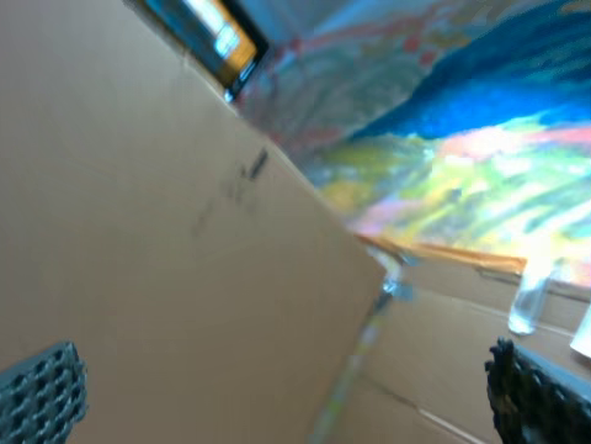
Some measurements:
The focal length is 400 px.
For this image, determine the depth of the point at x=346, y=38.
About 2.24 metres from the camera.

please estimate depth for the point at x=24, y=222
0.55 metres.

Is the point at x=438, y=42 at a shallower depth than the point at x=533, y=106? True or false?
False.

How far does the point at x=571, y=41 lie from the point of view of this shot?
Close to 1.32 metres.

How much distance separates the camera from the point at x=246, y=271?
Somewhere near 0.83 metres.

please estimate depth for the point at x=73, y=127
The depth is 0.58 metres.

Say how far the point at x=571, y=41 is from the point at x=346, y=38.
It's about 1.18 metres.

